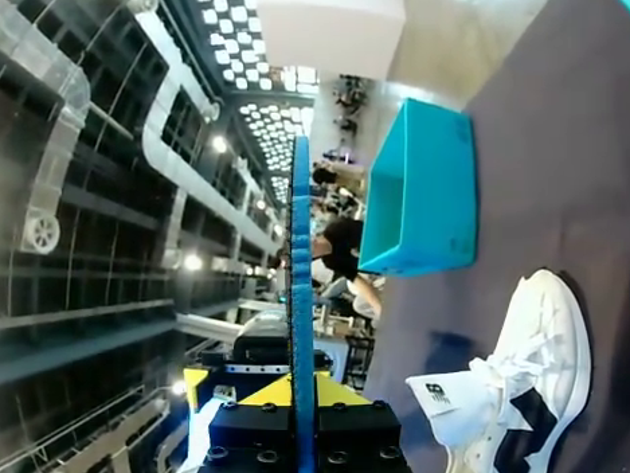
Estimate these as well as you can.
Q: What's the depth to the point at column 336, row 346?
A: 325.0 centimetres.
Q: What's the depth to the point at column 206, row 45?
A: 534.9 centimetres.
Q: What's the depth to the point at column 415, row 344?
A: 58.7 centimetres.
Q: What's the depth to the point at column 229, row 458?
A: 5.8 centimetres.
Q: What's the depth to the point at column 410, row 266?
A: 57.0 centimetres.
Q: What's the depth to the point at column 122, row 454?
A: 380.0 centimetres.
